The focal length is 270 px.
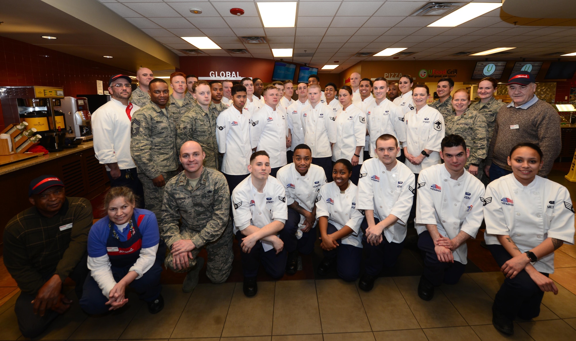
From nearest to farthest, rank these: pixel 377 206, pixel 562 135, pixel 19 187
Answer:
pixel 377 206 → pixel 19 187 → pixel 562 135

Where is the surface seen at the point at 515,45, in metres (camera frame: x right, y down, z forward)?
(6.38, -3.52, 7.71)

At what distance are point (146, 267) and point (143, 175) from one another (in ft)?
4.27

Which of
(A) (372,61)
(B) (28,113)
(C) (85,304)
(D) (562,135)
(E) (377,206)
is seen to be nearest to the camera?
(C) (85,304)

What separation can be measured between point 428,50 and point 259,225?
27.5 ft

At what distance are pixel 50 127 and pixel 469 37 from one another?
9.25m

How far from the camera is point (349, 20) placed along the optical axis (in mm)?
5238

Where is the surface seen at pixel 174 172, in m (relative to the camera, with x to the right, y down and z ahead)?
(-1.40, 0.02, 3.39)

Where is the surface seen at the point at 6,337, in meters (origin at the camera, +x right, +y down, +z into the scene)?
(-2.08, 1.24, 2.03)

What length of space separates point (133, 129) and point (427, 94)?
11.8 feet

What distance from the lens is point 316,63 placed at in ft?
35.5

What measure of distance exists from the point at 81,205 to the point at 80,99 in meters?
4.45

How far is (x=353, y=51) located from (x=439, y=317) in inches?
312

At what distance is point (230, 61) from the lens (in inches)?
343

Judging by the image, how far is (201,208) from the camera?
8.19ft

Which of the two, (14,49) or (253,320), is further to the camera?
(14,49)

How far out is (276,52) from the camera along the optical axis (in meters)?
8.34

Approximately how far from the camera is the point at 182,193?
7.97 ft

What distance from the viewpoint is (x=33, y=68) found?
5.25 m

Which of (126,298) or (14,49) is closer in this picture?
(126,298)

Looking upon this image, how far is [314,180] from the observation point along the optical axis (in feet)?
9.99

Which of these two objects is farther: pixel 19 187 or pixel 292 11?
pixel 292 11

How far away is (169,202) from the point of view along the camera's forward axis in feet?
8.05
